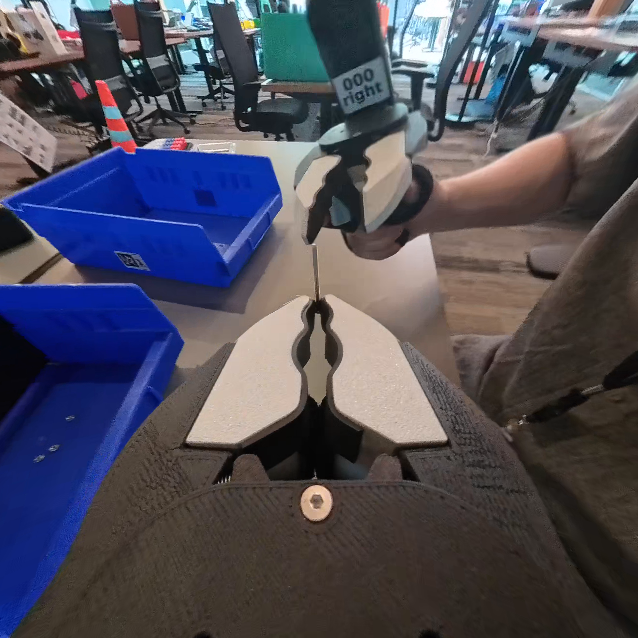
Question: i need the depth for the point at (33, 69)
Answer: 185.1 cm

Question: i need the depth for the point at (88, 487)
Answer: 17.3 cm

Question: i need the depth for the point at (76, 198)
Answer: 40.6 cm

